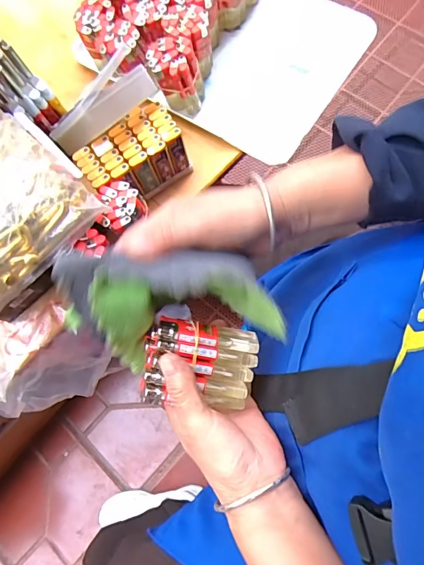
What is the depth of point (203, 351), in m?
0.29
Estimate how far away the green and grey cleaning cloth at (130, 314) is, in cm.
28.8
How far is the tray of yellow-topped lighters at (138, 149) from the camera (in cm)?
50.3
